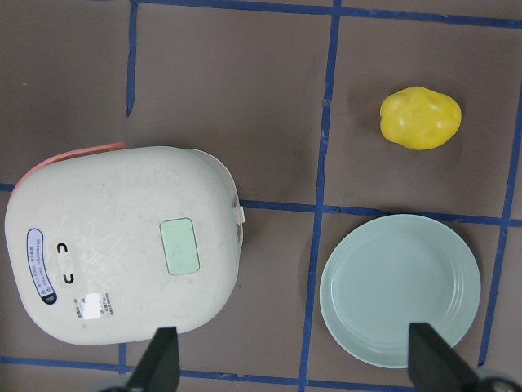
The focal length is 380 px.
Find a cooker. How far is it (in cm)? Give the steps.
Location: (122, 245)
Edge pixels: (114, 144), (139, 339)
Apparent span = sqrt((139 - 114)^2 + (339 - 144)^2) = 197 px
True span: about 17.0 cm
Distance = focal length * true span / apparent span = 380 * 17.0 / 197 = 32.8 cm
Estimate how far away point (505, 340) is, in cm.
49.8
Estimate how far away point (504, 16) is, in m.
0.447
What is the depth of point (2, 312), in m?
0.505
